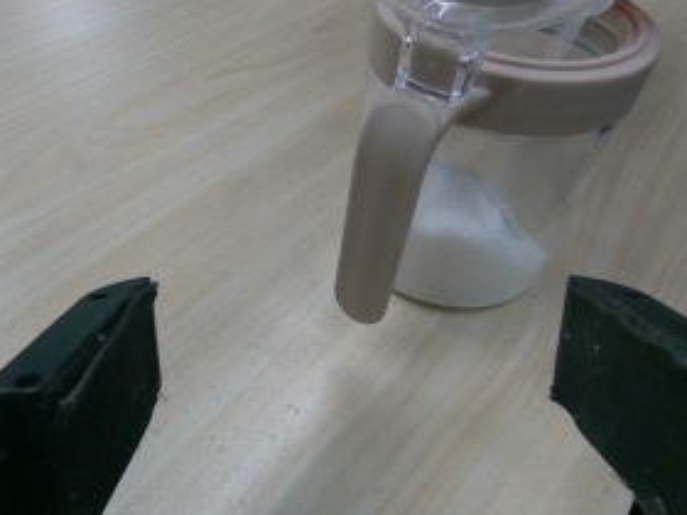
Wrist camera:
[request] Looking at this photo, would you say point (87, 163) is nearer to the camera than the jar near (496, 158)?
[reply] nope
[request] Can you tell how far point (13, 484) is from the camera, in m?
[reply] roughly 0.063 m
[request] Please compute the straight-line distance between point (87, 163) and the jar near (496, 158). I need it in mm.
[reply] roughly 183 mm
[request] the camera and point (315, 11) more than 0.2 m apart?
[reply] yep
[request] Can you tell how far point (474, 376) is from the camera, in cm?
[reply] roughly 18.0 cm
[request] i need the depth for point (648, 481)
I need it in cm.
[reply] roughly 7.7 cm
